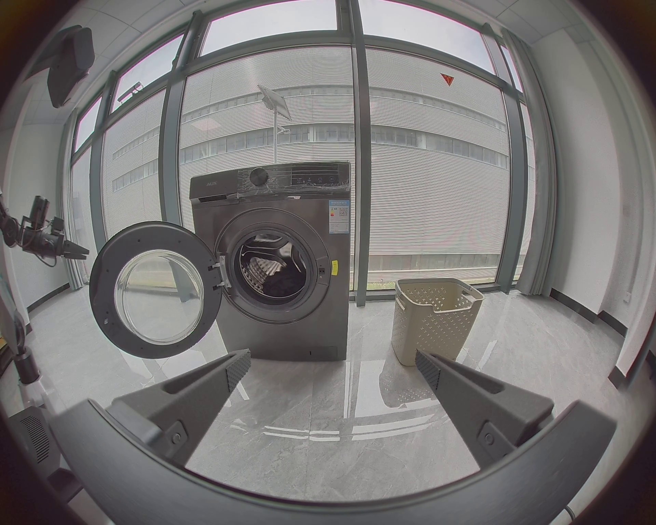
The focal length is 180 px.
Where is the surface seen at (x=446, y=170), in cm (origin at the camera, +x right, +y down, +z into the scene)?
(86.7, -68.4, 107.3)

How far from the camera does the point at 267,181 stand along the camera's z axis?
1.712ft

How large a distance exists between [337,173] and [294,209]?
0.180 meters

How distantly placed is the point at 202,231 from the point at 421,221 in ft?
4.335

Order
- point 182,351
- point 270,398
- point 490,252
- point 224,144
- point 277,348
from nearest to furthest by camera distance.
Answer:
1. point 182,351
2. point 270,398
3. point 277,348
4. point 224,144
5. point 490,252

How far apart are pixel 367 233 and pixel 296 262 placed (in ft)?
2.023

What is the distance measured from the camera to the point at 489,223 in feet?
3.948

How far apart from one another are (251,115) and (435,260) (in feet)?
5.831

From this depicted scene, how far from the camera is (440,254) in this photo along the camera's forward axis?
1.287 metres

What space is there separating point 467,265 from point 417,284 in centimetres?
92.8

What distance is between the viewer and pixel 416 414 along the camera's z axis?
1.585 feet

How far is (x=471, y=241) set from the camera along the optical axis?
4.113ft

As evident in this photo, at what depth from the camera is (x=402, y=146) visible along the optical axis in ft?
3.366

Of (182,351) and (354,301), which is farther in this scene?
(354,301)

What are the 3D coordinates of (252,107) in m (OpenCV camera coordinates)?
(-0.541, -1.110, 0.958)

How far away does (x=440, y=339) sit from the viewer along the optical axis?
65.1cm

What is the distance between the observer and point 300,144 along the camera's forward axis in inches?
41.69

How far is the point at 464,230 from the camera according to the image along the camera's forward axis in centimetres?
122.1

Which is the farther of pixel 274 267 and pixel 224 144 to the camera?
pixel 224 144

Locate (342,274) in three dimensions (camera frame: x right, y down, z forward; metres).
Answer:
(0.051, 0.041, 0.627)

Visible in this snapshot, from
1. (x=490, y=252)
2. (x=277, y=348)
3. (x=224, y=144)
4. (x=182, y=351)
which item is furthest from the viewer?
(x=490, y=252)

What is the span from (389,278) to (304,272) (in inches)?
35.31

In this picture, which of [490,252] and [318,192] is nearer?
[318,192]
